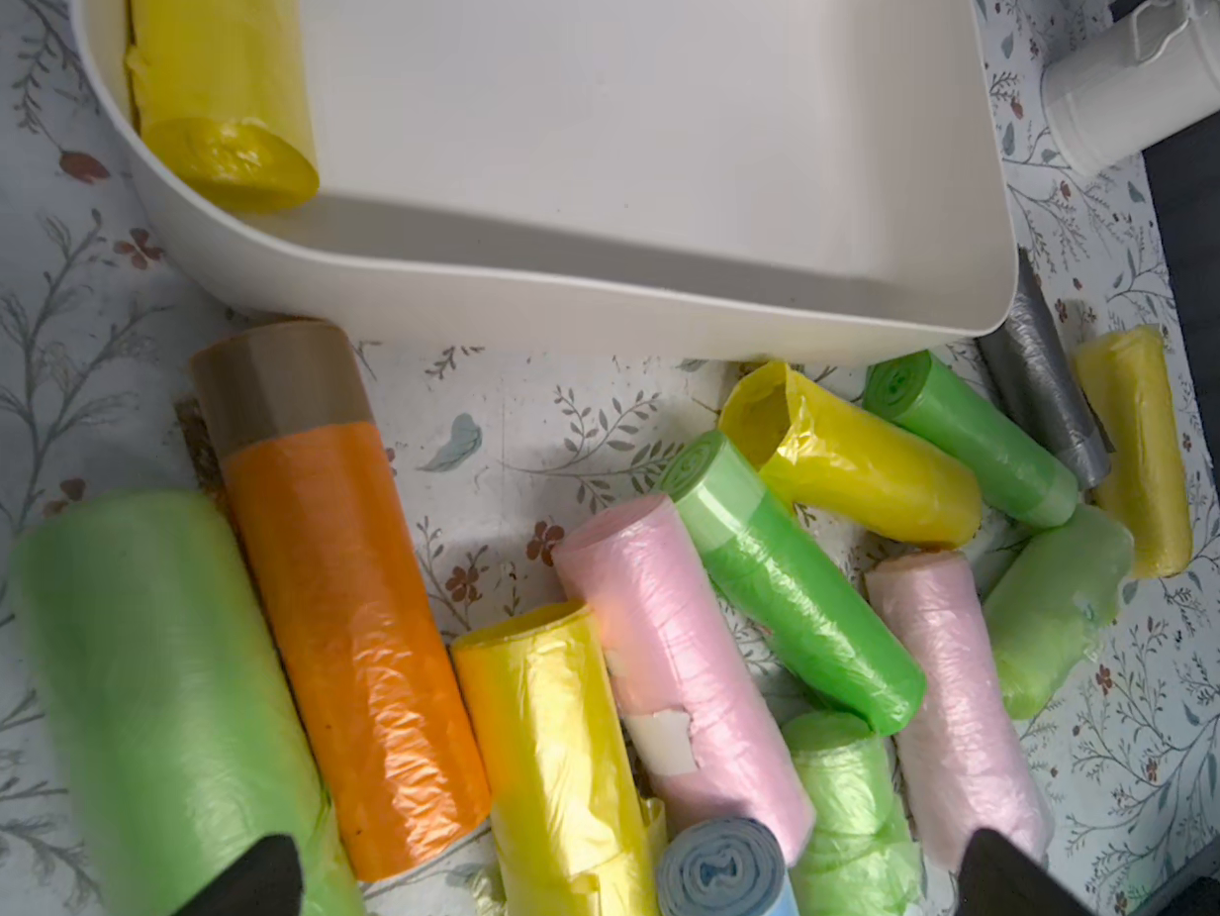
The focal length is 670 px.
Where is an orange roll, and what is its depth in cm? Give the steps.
Location: (354, 635)
Edge pixels: (257, 328), (432, 859)
Size in the image = sqrt((432 - 257)^2 + (859 - 328)^2) = 559 px
True size ≈ 14.6 cm
Depth = focal length * true size / size in the image = 670 * 14.6 / 559 = 17.5 cm
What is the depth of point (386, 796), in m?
0.182
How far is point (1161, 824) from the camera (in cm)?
46.1
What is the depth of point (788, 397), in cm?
27.2
